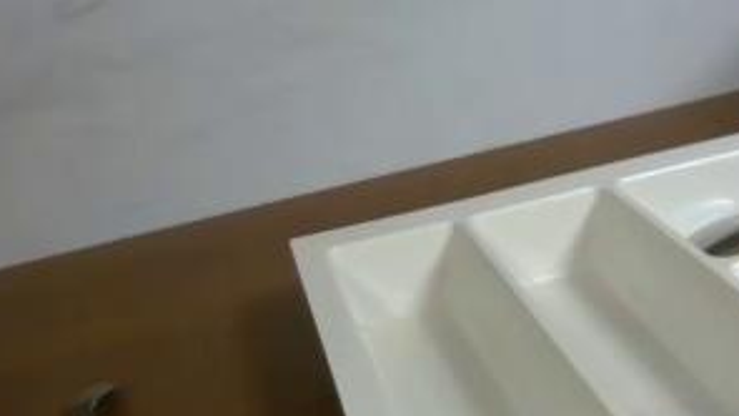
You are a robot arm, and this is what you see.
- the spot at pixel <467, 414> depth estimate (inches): 15
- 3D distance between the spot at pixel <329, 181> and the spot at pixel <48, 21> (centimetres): 23
